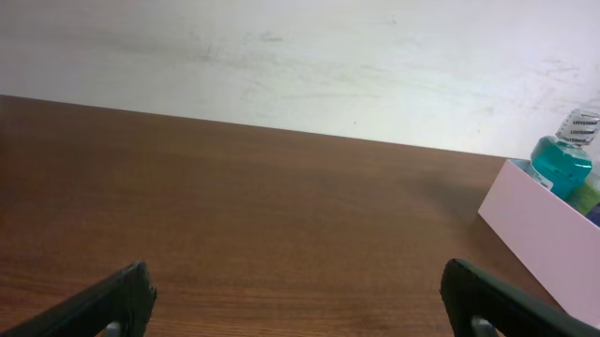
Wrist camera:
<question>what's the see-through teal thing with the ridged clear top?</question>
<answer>it's a bottle with teal liquid in it.</answer>
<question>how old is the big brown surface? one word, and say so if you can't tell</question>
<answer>unknown</answer>
<question>How far is the spot at (43, 108) located from the pale wall at (281, 57), in inches? Number only.</question>
<answer>17.8</answer>
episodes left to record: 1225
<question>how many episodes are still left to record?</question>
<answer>1225 episodes</answer>
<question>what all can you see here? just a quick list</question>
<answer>brown tabletop, pale wall, pink box, teal bottle, dark gripper fingers</answer>
<question>How far is the spot at (302, 52) from me, looking through this camera, in inches? Number only.</question>
<answer>21.9</answer>
